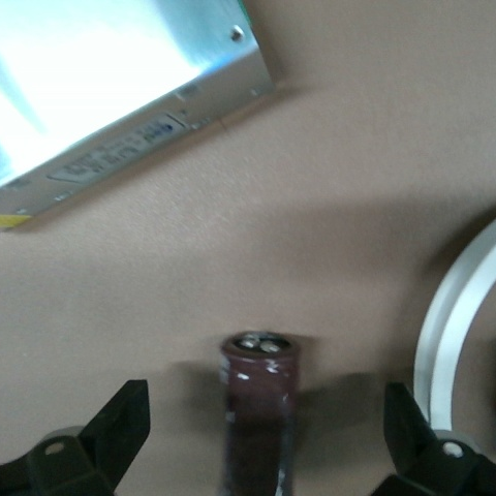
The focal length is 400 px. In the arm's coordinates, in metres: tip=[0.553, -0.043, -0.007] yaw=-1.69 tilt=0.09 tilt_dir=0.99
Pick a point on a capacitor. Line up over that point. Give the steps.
Capacitor: at (258, 408)
Going straight down, the gripper lands at: (266, 403)
Offset right in the picture ≈ 0.002 m
Offset up in the picture ≈ 0.009 m
Picture right, in the arm's axes = (cos(yaw), sin(yaw)) = (cos(-1.69), sin(-1.69)) = (-0.119, -0.993)
Picture up, in the arm's axes = (-sin(yaw), cos(yaw)) = (0.993, -0.119)
Move = offset right * picture right + offset up * picture up = 0.002 * (-0.119, -0.993) + 0.009 * (0.993, -0.119) = (0.009, -0.003) m
Target = tip + move = (0.553, -0.043) + (0.009, -0.003) = (0.562, -0.046) m
Length of the move = sqrt(0.009^2 + (-0.003)^2) = 0.009 m
Lined up before the move (within 0.02 m)? 0.009 < 0.02, so yes
